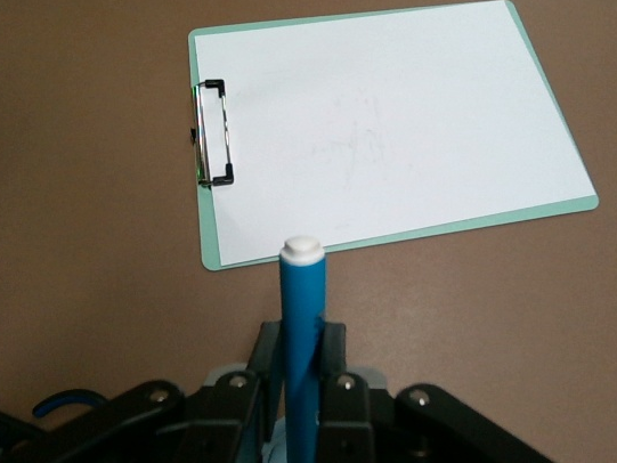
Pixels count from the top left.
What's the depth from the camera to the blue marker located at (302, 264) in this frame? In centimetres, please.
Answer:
14.6
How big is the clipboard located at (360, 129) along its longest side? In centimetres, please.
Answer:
30.8
